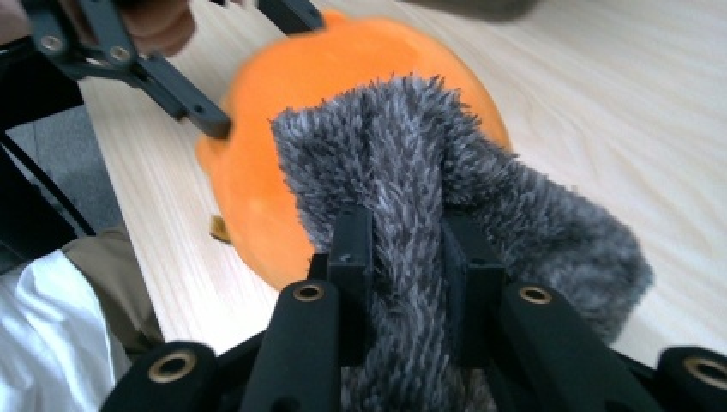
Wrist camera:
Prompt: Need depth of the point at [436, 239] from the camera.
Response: 8.6 cm

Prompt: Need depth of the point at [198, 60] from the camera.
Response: 32.1 cm

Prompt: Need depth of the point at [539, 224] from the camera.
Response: 9.5 cm

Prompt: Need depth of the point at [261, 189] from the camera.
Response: 14.2 cm

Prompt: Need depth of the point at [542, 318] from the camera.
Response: 6.2 cm

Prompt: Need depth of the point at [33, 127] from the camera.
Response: 147.3 cm

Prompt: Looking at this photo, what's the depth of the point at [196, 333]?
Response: 18.9 cm

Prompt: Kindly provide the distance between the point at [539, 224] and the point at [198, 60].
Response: 32.1 cm

